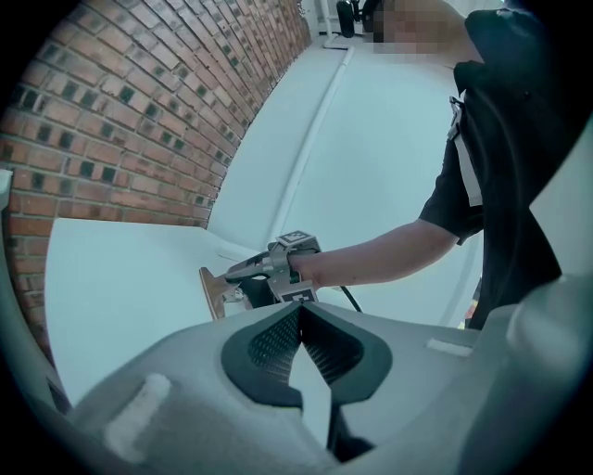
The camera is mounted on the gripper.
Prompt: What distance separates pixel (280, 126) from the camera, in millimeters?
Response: 612mm.

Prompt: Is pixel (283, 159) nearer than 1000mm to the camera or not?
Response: Yes.

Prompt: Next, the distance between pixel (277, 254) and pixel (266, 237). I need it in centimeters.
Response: 38.3cm.

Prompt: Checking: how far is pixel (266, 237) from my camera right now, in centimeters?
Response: 59.8cm.

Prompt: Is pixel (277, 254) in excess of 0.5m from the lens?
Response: No.

